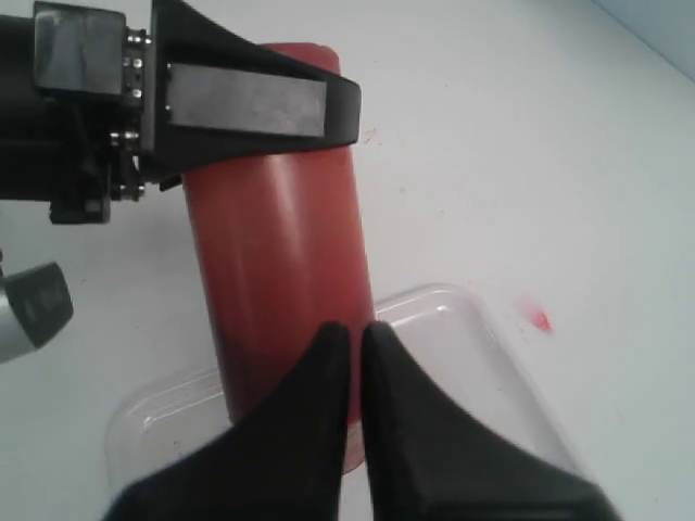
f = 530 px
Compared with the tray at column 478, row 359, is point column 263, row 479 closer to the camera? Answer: yep
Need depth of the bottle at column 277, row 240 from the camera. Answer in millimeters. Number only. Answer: 168
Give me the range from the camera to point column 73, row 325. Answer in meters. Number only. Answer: 0.395
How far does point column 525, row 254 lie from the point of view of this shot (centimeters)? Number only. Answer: 42.7
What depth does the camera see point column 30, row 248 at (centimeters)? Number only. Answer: 43.6
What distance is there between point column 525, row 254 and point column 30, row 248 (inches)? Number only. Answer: 15.6
